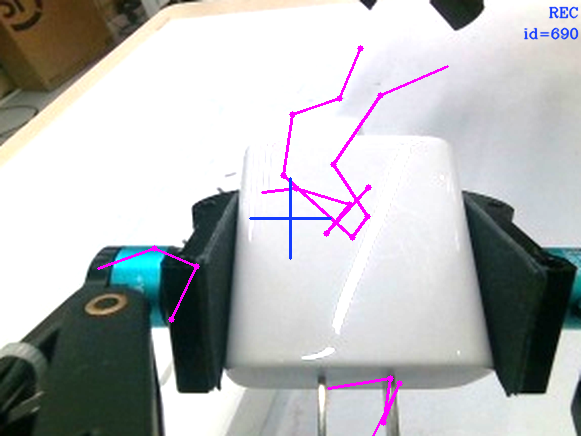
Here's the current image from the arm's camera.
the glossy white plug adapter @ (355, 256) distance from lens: 74mm
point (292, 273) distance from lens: 73mm
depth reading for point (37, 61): 2259mm
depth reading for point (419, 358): 67mm
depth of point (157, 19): 626mm
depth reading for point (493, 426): 168mm
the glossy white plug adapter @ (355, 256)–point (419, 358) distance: 19mm
